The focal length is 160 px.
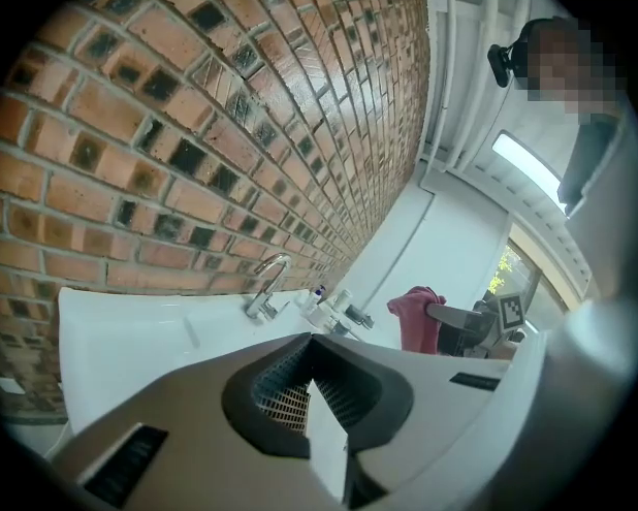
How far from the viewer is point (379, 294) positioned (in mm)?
1657

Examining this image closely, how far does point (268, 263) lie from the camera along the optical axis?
1.210 feet

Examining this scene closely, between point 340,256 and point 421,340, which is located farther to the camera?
point 340,256

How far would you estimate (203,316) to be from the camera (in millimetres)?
338

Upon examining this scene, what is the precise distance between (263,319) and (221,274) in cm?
25.0

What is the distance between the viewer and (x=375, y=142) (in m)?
0.57

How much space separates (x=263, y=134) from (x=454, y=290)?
2.16 meters

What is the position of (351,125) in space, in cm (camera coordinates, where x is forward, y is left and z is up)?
(40.1, -10.7, 41.2)

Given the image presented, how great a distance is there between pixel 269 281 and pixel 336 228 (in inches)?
16.60

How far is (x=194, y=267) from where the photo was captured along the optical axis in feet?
0.97

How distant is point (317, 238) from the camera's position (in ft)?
2.29

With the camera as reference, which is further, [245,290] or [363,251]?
[363,251]

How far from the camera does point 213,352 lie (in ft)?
0.98

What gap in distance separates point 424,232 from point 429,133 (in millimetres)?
1253

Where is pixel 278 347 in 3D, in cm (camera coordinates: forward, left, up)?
(8.4, 2.4, -5.5)

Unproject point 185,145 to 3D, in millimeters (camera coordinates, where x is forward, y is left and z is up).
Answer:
(158, 202, 169)

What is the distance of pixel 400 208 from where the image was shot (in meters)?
1.75

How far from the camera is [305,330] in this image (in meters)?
0.68

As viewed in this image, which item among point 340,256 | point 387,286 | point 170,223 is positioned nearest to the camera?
point 170,223

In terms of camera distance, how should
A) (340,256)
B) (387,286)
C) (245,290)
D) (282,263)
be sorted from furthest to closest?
(387,286), (340,256), (282,263), (245,290)

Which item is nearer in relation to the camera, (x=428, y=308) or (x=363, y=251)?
(x=428, y=308)

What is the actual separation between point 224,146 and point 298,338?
307 millimetres

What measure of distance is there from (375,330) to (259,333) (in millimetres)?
1307
